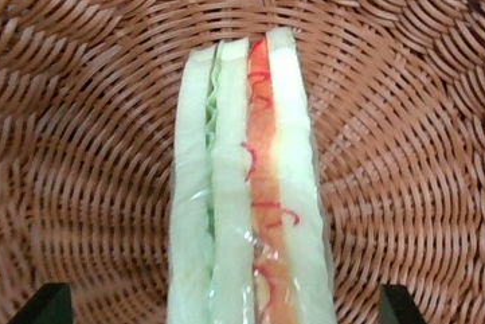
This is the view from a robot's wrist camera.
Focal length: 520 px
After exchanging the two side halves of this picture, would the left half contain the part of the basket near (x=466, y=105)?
Yes.
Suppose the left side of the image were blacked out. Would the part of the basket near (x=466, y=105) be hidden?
No.
